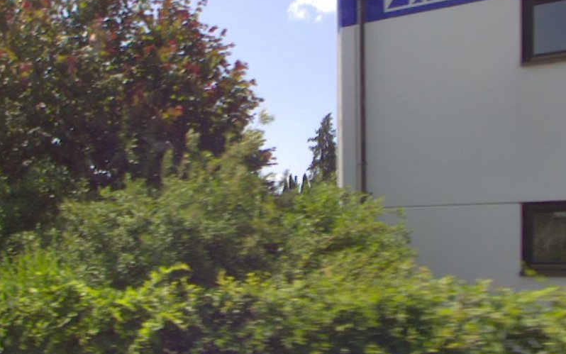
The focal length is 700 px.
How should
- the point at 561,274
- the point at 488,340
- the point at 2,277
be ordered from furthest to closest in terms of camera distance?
the point at 561,274 > the point at 2,277 > the point at 488,340

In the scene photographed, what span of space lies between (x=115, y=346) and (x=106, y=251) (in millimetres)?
1337

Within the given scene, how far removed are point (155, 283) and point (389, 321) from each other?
86.9 inches

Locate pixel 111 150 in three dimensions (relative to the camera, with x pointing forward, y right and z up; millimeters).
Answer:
(9625, -2390, 362)

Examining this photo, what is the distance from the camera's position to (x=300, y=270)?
6862 millimetres

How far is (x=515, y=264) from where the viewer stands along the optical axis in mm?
10306

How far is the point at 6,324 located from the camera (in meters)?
6.23

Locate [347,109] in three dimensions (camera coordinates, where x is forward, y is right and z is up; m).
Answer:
(11.69, 1.03, 1.04)

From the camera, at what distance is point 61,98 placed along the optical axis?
8.73 meters

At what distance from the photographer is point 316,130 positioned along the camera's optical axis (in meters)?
38.7

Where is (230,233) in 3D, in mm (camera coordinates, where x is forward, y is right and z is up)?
(6614, -507, -521)

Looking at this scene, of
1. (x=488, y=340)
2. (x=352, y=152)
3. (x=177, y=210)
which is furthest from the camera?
(x=352, y=152)

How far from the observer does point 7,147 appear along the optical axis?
8.69 metres

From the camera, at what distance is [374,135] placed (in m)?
11.5

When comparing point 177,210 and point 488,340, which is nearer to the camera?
point 488,340

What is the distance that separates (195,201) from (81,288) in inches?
50.7

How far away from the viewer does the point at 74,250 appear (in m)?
6.68

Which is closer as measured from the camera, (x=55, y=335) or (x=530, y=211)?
(x=55, y=335)

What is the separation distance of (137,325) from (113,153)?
4.76m

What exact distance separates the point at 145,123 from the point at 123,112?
0.48 m

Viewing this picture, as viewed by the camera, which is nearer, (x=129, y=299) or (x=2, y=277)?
(x=129, y=299)

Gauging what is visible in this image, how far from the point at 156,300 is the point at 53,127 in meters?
3.94

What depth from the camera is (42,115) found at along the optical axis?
8.25m
